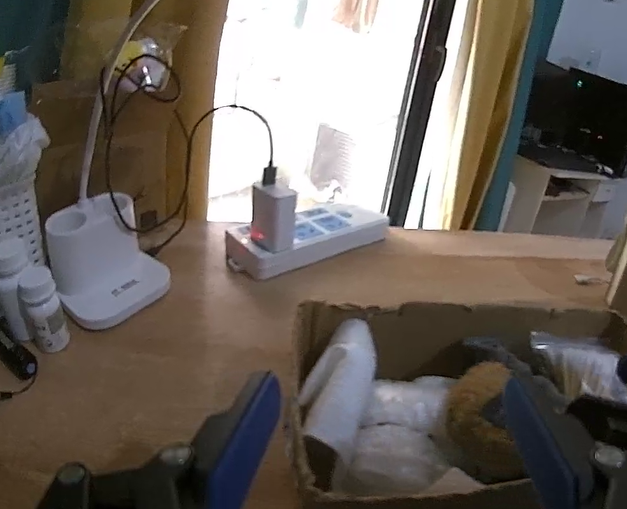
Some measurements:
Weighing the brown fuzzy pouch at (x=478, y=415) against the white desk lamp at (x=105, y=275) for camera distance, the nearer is the brown fuzzy pouch.
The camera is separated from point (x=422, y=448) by 15 cm.
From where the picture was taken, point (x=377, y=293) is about 38 cm away.
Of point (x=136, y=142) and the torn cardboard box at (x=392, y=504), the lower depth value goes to the torn cardboard box at (x=392, y=504).
